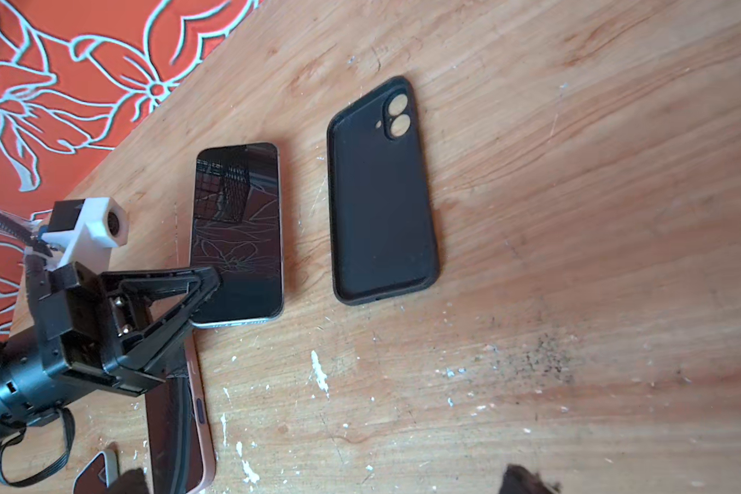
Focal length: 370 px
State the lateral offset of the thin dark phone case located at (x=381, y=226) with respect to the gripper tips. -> 4.2 cm right
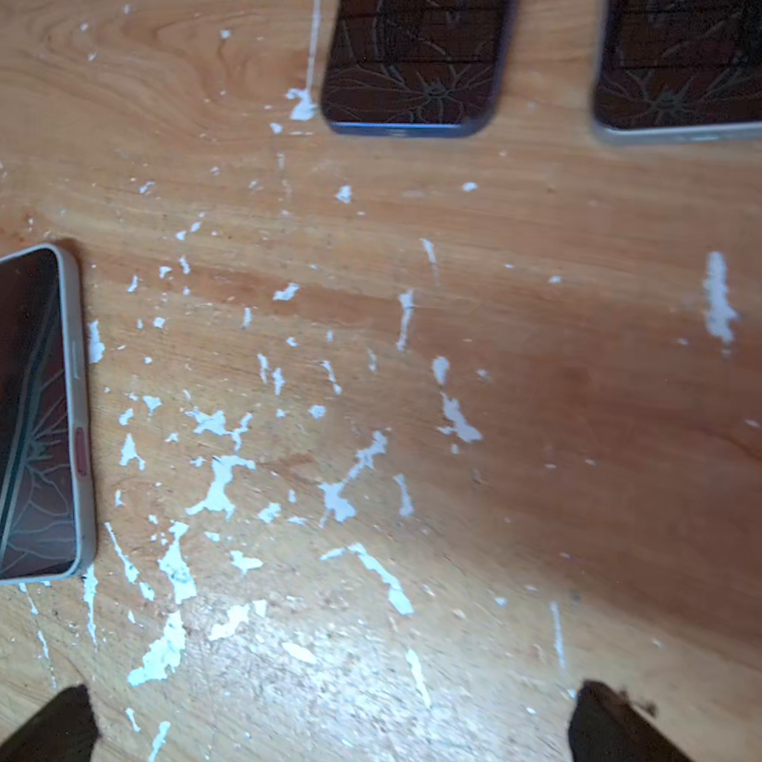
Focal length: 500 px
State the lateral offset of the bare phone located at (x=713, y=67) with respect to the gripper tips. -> 12.6 cm right
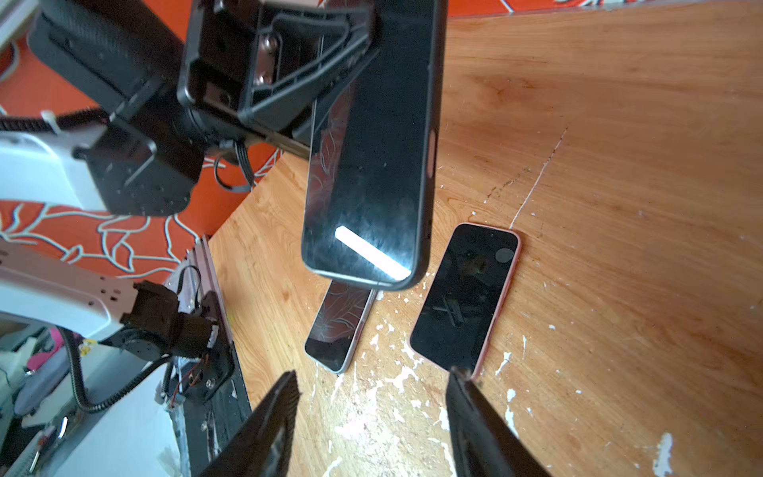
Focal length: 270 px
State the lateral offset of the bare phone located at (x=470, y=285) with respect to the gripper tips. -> 10.4 cm right
